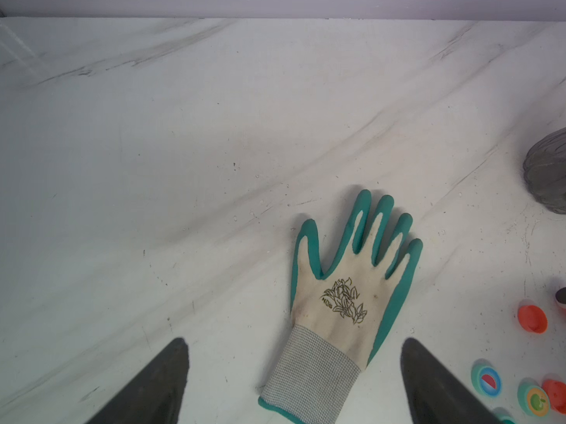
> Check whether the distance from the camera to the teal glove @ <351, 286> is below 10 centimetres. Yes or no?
No.
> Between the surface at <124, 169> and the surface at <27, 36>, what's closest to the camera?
The surface at <124, 169>.
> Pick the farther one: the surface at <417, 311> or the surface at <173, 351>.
The surface at <417, 311>.
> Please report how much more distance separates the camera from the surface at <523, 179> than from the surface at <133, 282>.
4.8 centimetres.
